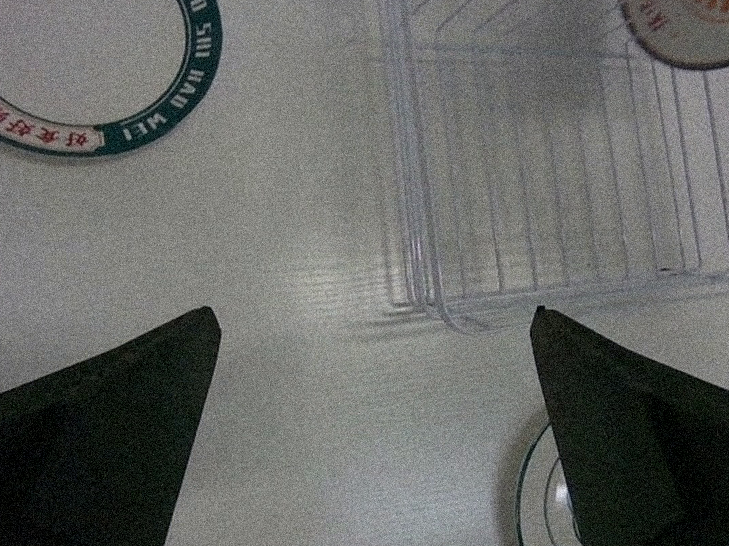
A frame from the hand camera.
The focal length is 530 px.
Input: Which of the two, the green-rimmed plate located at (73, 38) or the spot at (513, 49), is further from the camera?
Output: the spot at (513, 49)
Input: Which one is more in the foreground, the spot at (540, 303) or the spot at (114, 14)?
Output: the spot at (114, 14)
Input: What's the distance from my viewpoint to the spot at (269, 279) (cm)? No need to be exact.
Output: 37 cm
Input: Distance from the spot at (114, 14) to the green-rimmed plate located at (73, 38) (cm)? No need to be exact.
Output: 3 cm
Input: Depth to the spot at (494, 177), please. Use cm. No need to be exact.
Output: 42 cm
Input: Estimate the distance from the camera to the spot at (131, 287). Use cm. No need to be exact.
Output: 35 cm
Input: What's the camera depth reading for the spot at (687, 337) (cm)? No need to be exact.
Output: 46 cm
